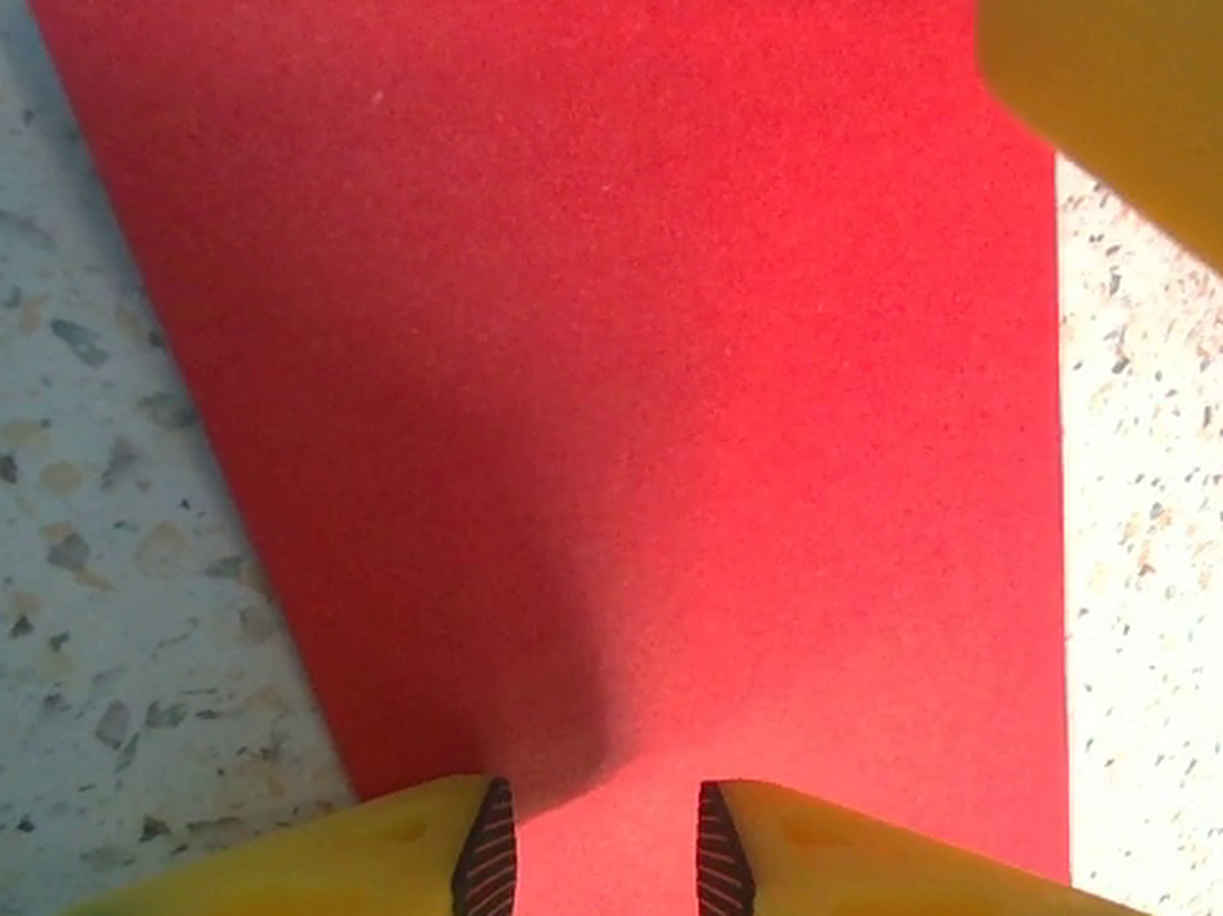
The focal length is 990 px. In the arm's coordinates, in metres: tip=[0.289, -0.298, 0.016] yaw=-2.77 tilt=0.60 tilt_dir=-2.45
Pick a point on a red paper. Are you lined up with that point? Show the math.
Red paper: pixel (616, 364)
Where the gripper would land if it went straight down: (568, 788)
Gap right in the image ≈ 0.004 m
Gap up in the image ≈ 0.043 m
Image right, in the arm's axes = (cos(yaw), sin(yaw)) = (cos(-2.77), sin(-2.77)) = (-0.932, -0.363)
Image up, in the arm's axes = (-sin(yaw), cos(yaw)) = (0.363, -0.932)
Move = gap right × image right + gap up × image up = 0.004 × (-0.932, -0.363) + 0.043 × (0.363, -0.932) = (0.012, -0.042) m
Goal = tip + move = (0.289, -0.298) + (0.012, -0.042) = (0.301, -0.340) m
Distance to move = √(0.012² + (-0.042)²) = 0.044 m
Lined up (within 0.02 m)? 0.044 ≥ 0.02, so no
